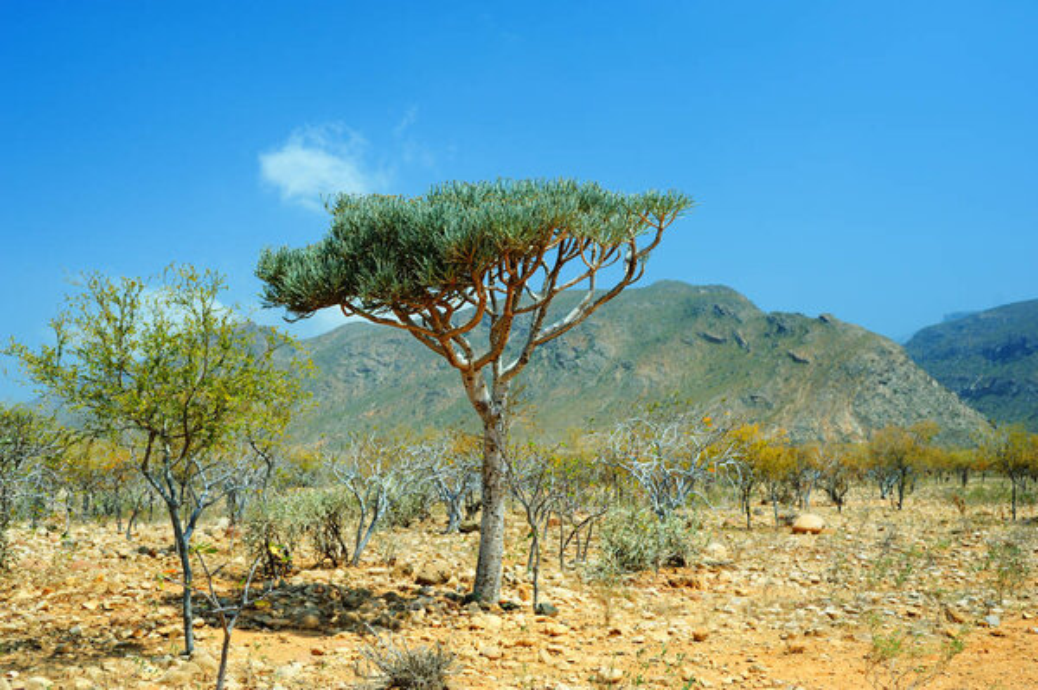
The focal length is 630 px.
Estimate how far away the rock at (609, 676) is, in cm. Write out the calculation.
Edges: (593, 677), (623, 677)
Real size ~ 33.8 cm
Size in pixels = 623 - 593 = 30 px
Distance from the camera = focal length * real size / size in pixels = 630 * 33.8 / 30 = 709.8 cm
